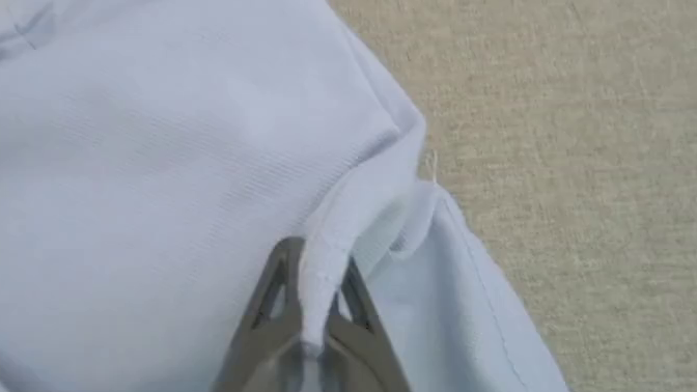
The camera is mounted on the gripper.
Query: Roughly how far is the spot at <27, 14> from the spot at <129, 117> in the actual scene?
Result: roughly 0.06 m
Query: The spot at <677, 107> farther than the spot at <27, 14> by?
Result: My estimate is 0.04 m.
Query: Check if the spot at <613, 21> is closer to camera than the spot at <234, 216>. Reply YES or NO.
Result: NO.
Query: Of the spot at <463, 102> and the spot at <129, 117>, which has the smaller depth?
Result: It's the spot at <129, 117>.
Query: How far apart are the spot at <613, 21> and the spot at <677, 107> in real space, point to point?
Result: ~0.04 m
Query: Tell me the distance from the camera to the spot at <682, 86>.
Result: Looks like 0.18 m.
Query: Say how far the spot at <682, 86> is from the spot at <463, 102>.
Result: Best guess: 0.07 m.
